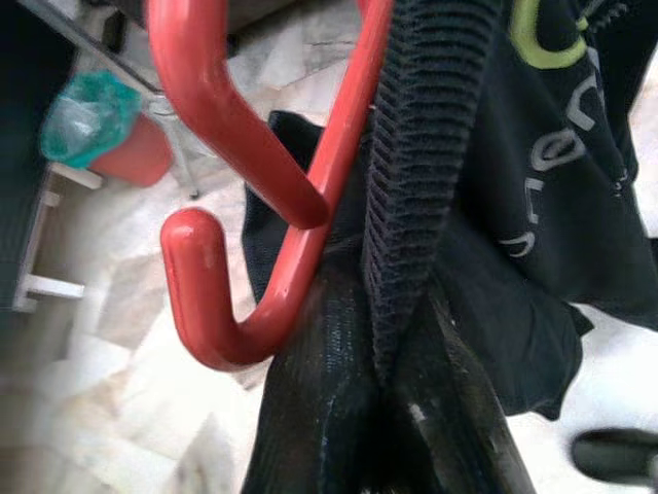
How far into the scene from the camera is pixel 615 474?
1.710 feet

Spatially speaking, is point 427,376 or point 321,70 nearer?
point 427,376

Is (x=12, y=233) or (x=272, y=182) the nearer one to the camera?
(x=272, y=182)

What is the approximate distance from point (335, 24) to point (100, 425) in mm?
1132

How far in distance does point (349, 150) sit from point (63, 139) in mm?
1175

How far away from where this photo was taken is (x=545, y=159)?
16.4cm

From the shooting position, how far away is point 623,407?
555mm

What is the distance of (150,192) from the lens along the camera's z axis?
115.8 cm

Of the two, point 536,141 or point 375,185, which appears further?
point 536,141

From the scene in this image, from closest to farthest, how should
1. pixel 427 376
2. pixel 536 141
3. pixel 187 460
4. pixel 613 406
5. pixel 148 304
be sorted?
pixel 427 376 < pixel 536 141 < pixel 613 406 < pixel 187 460 < pixel 148 304

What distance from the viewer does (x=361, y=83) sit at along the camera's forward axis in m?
0.104

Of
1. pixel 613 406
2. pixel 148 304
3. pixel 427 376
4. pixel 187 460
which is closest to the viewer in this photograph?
pixel 427 376

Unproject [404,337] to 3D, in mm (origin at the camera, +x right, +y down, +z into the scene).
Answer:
(11, 13, 60)

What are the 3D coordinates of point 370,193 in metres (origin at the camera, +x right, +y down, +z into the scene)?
(0.006, -0.008, 0.064)

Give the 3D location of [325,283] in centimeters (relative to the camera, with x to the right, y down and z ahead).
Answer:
(-0.1, 0.6, 7.4)

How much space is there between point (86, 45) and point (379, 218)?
817 mm

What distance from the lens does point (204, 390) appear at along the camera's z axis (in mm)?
875

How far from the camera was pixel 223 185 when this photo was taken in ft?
3.408

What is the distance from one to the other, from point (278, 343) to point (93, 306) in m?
1.214

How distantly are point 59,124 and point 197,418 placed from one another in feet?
2.619

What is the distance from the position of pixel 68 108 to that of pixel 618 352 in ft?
4.114

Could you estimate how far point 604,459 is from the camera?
0.532 m

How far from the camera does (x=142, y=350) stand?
0.977 m
